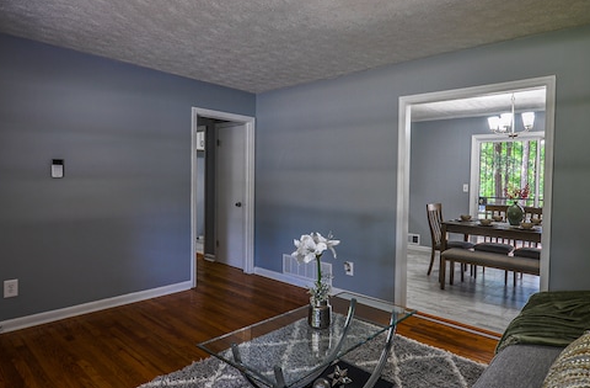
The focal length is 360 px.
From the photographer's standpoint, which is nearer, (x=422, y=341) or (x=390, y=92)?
(x=422, y=341)

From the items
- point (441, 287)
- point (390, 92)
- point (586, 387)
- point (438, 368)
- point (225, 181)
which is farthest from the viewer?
point (225, 181)

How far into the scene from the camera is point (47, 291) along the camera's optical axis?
3.37 meters

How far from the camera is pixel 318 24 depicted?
258cm

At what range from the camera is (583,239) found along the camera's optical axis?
239 cm

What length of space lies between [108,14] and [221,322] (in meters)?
2.55

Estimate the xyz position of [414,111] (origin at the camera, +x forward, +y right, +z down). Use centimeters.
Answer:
(592, 204, -139)

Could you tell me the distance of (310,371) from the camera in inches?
64.1

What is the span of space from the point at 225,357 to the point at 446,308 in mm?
2572

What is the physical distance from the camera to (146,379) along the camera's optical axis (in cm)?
237

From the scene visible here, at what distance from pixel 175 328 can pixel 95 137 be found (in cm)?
192

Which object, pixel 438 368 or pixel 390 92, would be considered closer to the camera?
pixel 438 368

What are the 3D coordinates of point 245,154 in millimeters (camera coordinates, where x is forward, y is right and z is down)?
(4897, -642, -526)

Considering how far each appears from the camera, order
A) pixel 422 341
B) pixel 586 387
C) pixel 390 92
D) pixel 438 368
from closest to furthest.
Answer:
pixel 586 387 → pixel 438 368 → pixel 422 341 → pixel 390 92

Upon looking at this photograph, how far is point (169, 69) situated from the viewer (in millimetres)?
3846

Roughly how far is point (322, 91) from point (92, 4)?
2299 mm

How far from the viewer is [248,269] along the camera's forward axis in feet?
16.0

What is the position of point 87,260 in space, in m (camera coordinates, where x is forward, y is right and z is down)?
(3.58, -1.92, 0.62)

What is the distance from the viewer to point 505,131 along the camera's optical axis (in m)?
5.24

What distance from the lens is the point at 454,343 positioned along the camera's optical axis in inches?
108

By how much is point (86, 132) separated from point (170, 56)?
1054 millimetres

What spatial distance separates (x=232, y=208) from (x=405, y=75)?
293cm

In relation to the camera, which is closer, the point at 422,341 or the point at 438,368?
the point at 438,368
